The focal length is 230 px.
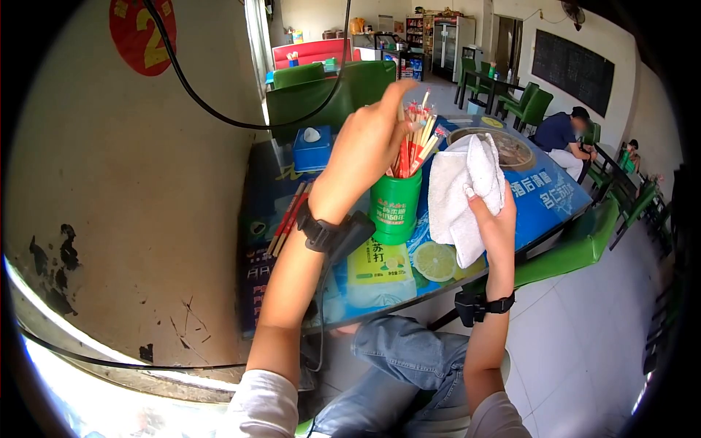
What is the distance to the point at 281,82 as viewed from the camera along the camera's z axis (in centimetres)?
140.8

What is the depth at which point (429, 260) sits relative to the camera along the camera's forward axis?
0.40 m

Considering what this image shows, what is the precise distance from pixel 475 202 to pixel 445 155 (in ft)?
0.30

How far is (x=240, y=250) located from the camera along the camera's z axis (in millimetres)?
444

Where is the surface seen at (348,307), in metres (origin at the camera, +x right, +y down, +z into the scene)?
(0.005, 0.141, 0.353)

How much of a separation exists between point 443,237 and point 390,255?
12.6cm

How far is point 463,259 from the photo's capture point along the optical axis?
29.0 centimetres

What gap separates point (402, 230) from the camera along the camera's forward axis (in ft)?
1.35

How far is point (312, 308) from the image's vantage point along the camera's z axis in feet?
1.16

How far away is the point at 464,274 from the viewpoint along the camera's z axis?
0.37 m

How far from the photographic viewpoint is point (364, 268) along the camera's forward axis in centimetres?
40.6

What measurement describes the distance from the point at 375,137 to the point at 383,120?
19mm

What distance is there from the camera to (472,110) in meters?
2.83

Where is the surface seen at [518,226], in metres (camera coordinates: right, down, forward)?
(0.434, 0.011, 0.442)

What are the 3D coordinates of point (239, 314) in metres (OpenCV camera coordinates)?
(-0.191, 0.165, 0.347)
